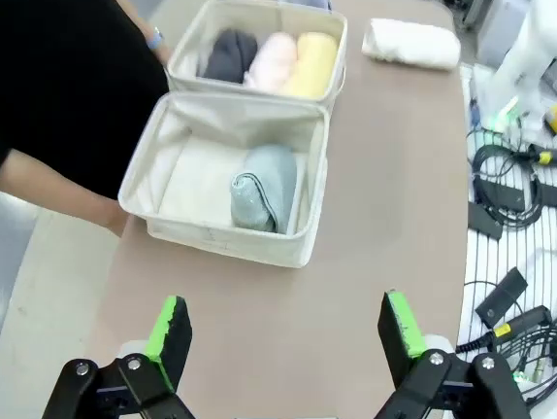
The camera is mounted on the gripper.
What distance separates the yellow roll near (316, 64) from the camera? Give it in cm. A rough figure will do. Roughly 60 cm from the viewpoint.
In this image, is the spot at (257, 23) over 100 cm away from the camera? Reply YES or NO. NO.
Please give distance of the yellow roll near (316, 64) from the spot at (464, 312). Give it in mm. 582 mm
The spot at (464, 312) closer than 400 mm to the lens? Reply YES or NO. NO.
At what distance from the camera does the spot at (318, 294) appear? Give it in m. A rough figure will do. About 0.54 m from the camera.
